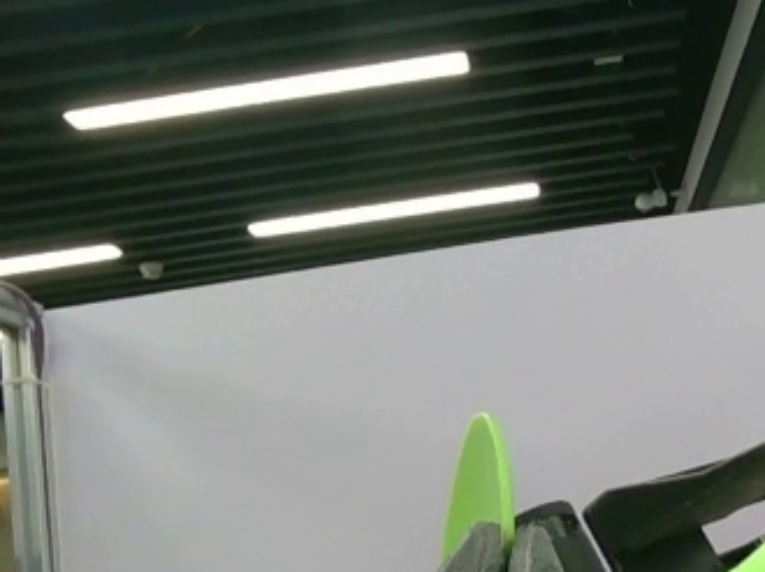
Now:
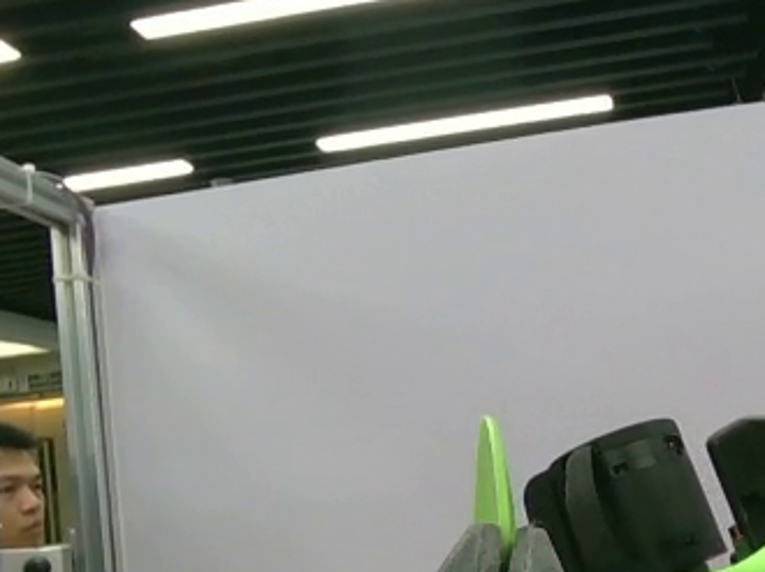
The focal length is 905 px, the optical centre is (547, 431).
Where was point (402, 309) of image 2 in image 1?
[351, 408]
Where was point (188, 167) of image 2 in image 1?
[114, 253]
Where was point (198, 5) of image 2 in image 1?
[131, 98]
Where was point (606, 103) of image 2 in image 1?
[532, 190]
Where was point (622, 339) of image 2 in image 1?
[563, 434]
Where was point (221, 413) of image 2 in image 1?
[171, 512]
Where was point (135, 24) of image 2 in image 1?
[68, 116]
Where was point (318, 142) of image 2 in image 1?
[248, 227]
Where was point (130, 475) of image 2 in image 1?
out of view
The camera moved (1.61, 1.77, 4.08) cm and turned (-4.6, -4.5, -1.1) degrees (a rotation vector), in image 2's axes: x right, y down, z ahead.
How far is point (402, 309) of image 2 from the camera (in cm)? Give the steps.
In image 1: (351, 408)
Lens distortion: small
Without the rotation = (351, 408) rotated by (4.6, 4.5, 1.1) degrees = (425, 333)
Parallax in y = 333 - 309 = 24 px
Pixels from centre = 333 - 431 = -98 px
Depth = (focal length × move down - pixels from centre × move ahead) / parallax = (905 × 1.77 - (-98) × 4.08) / 24 = (1601.85 - (-399.84)) / 24 = 2001.69 / 24 = 83.4 cm
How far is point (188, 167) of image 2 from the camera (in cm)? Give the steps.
In image 1: (114, 253)
Lens distortion: small
Without the rotation = (114, 253) rotated by (4.6, 4.5, 1.1) degrees = (195, 176)
Parallax in y = 176 - 167 = 9 px, too small to triangulate
Depth by eye ≈ 350.8 cm
